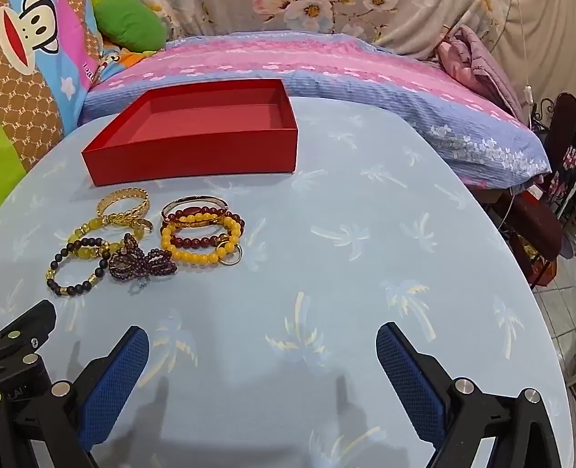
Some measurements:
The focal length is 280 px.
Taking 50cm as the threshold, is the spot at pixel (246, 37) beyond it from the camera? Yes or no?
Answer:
Yes.
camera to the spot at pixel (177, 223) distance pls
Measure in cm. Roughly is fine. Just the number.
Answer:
22
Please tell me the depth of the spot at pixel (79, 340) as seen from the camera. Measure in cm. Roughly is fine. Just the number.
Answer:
15
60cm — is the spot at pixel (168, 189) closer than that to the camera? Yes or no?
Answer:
Yes.
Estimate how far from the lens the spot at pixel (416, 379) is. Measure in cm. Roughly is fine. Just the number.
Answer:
8
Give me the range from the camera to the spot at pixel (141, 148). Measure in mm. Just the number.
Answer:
253
